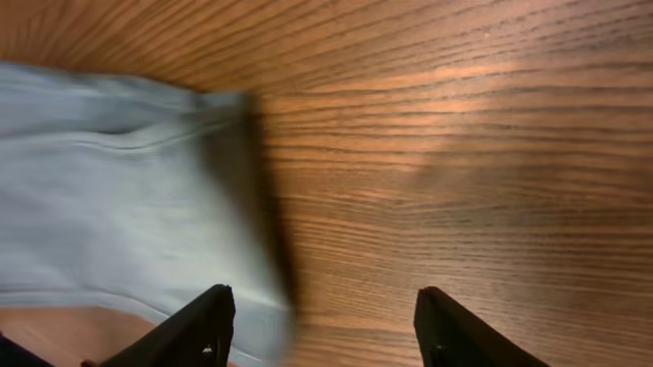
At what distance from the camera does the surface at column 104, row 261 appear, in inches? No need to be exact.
approximately 16 in
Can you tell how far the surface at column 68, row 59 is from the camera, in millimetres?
approximately 337 mm
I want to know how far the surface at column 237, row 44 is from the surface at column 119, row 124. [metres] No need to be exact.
approximately 0.16 m
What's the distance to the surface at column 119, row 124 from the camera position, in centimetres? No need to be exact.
approximately 31 cm
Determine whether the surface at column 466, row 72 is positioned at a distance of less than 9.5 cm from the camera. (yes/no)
no
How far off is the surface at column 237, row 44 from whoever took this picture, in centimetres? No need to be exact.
approximately 23 cm
